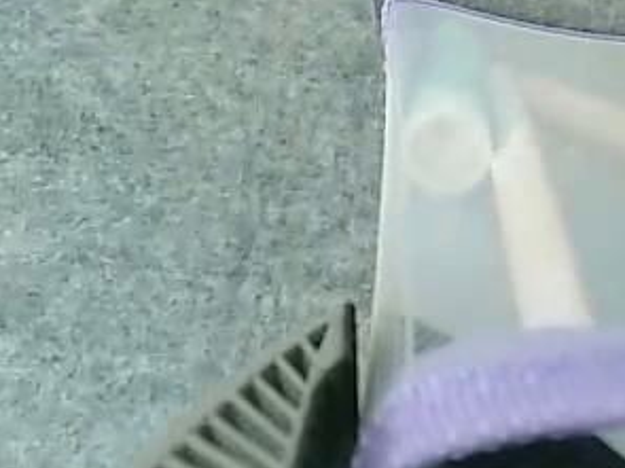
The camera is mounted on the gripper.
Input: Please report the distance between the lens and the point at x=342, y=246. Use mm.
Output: 282
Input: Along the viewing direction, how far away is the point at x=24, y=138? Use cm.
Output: 29.2
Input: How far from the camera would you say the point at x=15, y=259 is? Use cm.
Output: 29.1
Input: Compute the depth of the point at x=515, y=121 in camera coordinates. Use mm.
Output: 264
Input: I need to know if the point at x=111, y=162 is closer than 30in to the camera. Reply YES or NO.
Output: YES
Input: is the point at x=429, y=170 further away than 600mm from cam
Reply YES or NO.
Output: NO
